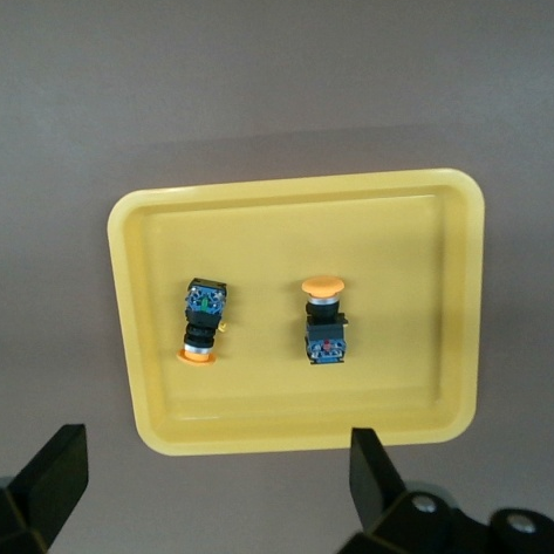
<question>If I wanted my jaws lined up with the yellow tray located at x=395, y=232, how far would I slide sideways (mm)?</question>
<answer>My estimate is 147 millimeters right.</answer>
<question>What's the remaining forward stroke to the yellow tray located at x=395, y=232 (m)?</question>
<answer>0.271 meters or so.</answer>
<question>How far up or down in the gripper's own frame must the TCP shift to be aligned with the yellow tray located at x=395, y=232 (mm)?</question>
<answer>Move the gripper 69 millimeters up.</answer>
